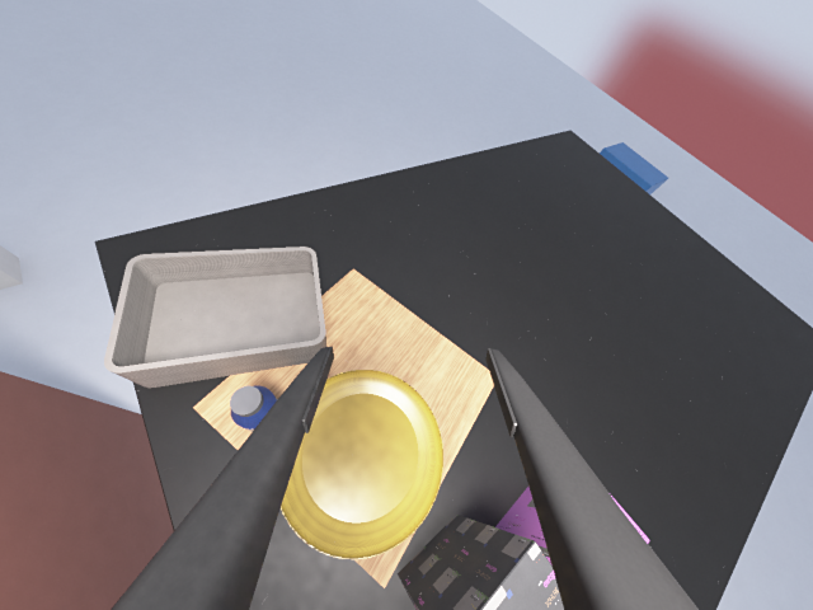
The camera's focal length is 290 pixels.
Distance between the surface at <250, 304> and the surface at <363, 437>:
10.8 inches
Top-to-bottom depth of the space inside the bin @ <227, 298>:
2.4 inches
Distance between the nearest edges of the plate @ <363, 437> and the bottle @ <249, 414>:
0.3 inches
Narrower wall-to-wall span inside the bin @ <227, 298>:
6.2 inches
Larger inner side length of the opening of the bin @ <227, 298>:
9.1 inches
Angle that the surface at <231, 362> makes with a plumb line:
1°
